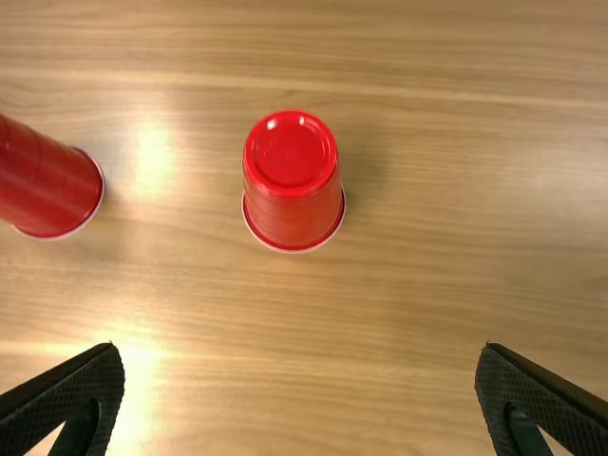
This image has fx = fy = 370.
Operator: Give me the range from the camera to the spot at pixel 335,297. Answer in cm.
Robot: 33.3
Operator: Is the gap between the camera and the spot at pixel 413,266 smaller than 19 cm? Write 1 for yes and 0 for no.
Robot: 0
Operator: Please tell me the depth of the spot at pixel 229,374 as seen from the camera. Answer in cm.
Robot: 31.8
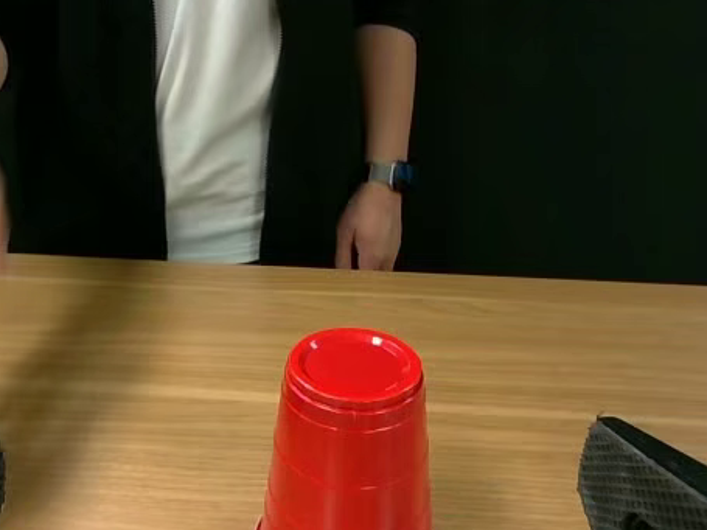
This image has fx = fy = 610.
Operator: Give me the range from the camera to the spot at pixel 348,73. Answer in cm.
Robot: 62.1
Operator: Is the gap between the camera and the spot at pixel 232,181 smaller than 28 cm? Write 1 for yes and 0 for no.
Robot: 0
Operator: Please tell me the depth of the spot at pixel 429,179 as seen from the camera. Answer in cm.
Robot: 89.1
